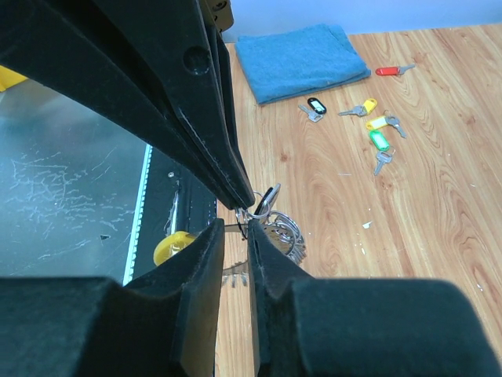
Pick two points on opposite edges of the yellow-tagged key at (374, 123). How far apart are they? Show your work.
Actual size ~ 3.9 cm
Opposite edges: (366, 127), (385, 120)
Size in the image = sqrt((385 - 366)**2 + (127 - 120)**2) = 20 px
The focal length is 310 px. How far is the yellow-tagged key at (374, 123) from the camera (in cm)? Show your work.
Depth = focal length * actual size / size in the image = 310 * 3.9 / 20 = 60.5 cm
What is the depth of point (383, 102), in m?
0.588
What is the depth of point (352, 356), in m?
0.029
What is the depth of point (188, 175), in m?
0.518
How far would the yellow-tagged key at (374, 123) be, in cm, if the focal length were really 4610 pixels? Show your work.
Depth = focal length * actual size / size in the image = 4610 * 3.9 / 20 = 899.0 cm
